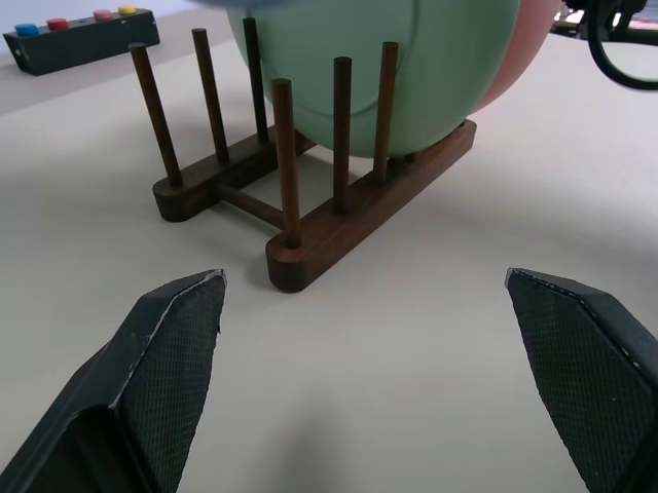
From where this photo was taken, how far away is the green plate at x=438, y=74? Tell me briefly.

The green plate at x=438, y=74 sits about 21.1 centimeters away.

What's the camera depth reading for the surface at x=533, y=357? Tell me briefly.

Somewhere near 9.2 centimeters.

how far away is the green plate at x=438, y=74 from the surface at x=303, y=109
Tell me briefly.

Roughly 9.8 centimeters.

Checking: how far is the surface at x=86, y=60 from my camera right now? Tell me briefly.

It's about 50.7 centimeters away.

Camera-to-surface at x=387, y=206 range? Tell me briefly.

Estimated at 25.5 centimeters.

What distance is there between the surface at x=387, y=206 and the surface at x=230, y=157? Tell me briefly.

My estimate is 11.5 centimeters.

